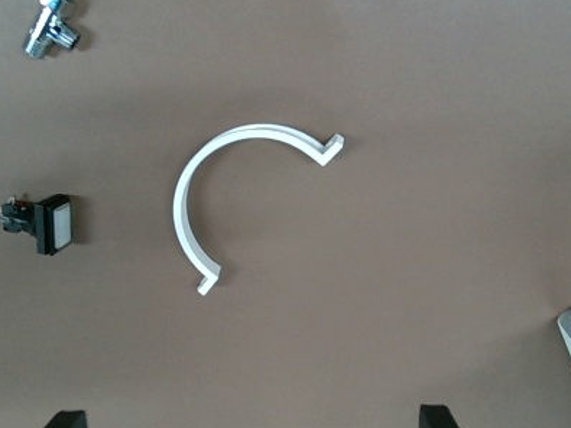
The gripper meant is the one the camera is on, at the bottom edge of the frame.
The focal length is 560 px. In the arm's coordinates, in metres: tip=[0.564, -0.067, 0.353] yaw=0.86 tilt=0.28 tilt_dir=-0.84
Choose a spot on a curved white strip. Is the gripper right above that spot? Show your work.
Curved white strip: pixel (273, 132)
Going straight down, the gripper lands at: (293, 137)
Gap right in the picture ≈ -0.017 m
Gap up in the picture ≈ 0.004 m
Picture right, in the arm's axes = (cos(yaw), sin(yaw)) = (cos(0.86), sin(0.86)) = (0.652, 0.758)
Picture up, in the arm's axes = (-sin(yaw), cos(yaw)) = (-0.758, 0.652)
Move = gap right * picture right + gap up * picture up = -0.017 * (0.652, 0.758) + 0.004 * (-0.758, 0.652) = (-0.014, -0.010) m
Goal = tip + move = (0.564, -0.067) + (-0.014, -0.010) = (0.550, -0.077) m
Distance to move = sqrt((-0.014)^2 + (-0.010)^2) = 0.017 m
Lined up (within 0.02 m)? 0.017 < 0.02, so yes
